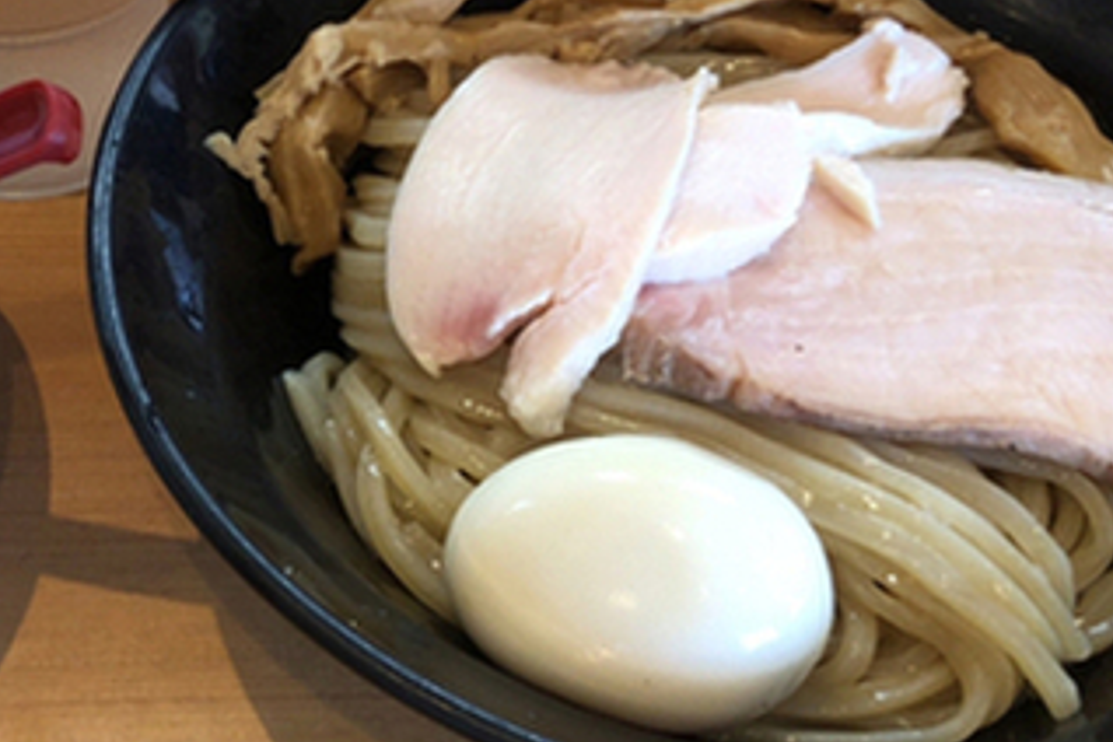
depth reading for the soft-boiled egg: 36.8 centimeters
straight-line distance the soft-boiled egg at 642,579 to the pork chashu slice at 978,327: 7.6 centimeters
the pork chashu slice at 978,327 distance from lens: 40.4 centimeters
